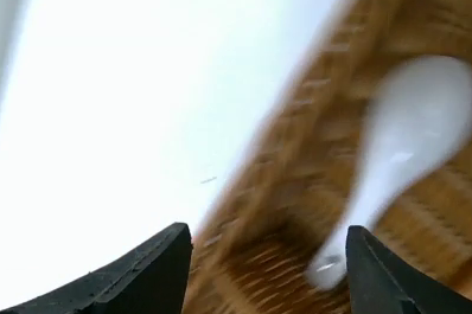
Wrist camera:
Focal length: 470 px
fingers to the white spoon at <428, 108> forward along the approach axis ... 6.9 cm
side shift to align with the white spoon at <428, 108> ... Right by 6.7 cm
